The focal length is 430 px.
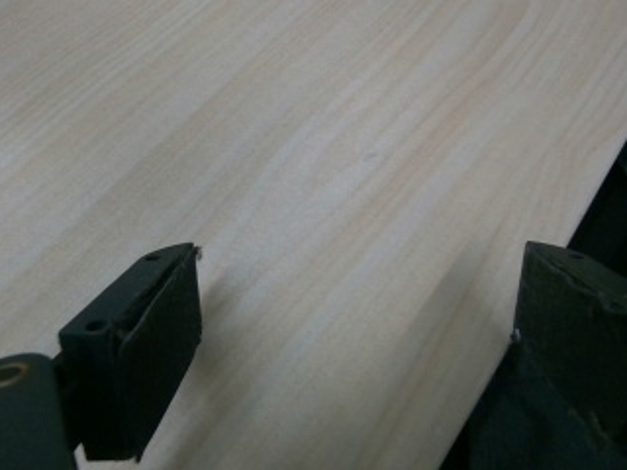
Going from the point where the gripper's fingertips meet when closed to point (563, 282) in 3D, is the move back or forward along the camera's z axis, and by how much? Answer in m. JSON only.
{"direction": "back", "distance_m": 0.037}

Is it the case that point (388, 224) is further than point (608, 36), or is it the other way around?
point (608, 36)

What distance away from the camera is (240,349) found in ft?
0.342

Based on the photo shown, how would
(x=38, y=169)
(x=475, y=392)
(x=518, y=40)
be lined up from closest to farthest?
(x=475, y=392)
(x=38, y=169)
(x=518, y=40)

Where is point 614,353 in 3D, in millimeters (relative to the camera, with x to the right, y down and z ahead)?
(46, 18, 63)

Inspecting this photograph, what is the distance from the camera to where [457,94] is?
13.4 centimetres

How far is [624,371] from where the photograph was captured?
6.1cm

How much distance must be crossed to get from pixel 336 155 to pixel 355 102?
0.81 inches

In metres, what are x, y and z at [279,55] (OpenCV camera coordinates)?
(-0.011, -0.059, 0.140)

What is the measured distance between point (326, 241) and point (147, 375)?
0.059m

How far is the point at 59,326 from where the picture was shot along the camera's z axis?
10.6cm

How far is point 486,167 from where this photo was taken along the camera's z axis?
124mm

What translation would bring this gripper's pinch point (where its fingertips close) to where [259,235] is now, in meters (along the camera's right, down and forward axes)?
(-0.027, -0.007, 0.002)

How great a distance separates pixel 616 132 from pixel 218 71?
127 mm

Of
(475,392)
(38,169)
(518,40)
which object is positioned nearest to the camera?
(475,392)

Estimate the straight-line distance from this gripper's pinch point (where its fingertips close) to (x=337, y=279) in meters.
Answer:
0.008

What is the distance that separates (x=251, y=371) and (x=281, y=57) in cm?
9.8

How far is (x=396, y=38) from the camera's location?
0.470ft

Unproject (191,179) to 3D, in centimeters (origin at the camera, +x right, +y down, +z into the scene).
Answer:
(-3.5, -1.6, 12.2)

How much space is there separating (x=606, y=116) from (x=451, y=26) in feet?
0.193

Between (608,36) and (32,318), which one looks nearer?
(32,318)

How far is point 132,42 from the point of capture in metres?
0.142

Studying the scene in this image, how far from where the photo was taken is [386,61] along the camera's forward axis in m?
0.139

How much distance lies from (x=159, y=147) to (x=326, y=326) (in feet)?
0.234

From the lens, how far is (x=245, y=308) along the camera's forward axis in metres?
0.108

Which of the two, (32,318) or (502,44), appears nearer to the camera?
(32,318)

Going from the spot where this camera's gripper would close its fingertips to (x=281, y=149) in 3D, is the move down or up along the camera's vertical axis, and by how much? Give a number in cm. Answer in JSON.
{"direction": "up", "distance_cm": 3.3}
